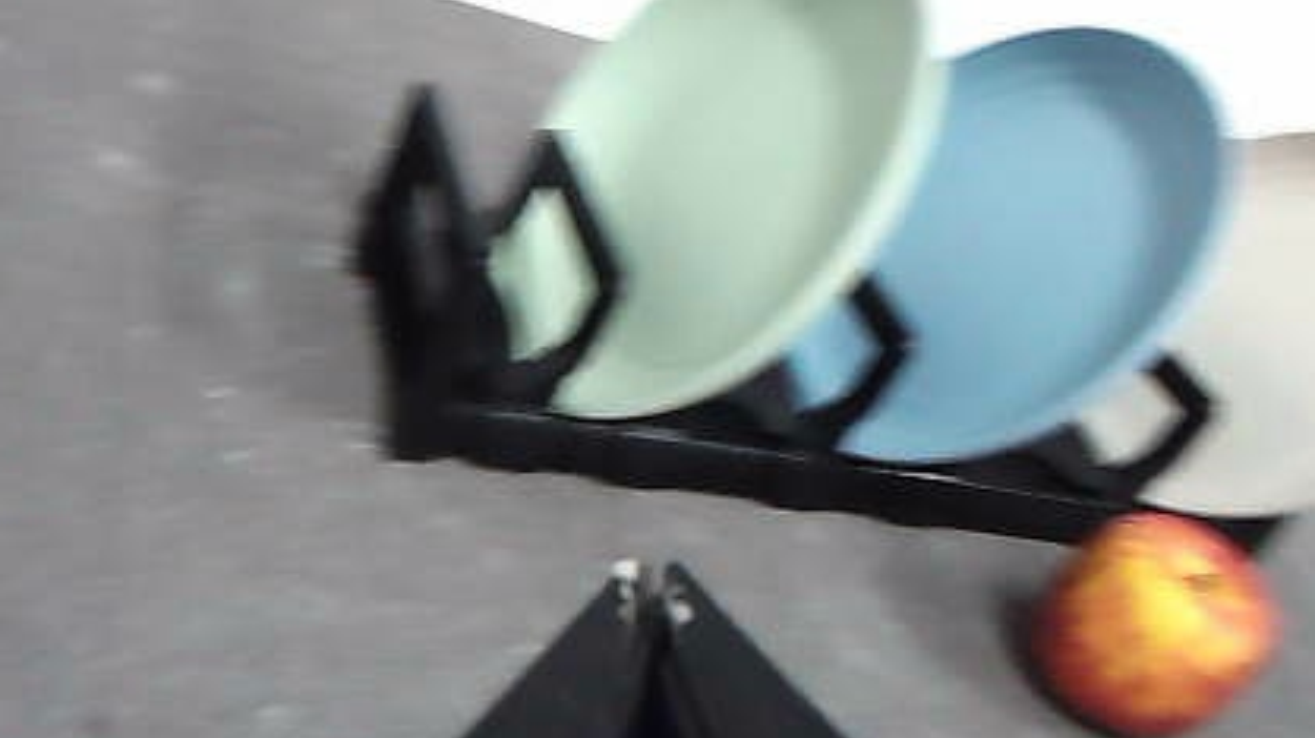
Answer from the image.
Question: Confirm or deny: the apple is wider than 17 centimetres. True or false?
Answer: False

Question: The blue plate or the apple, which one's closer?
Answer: The apple

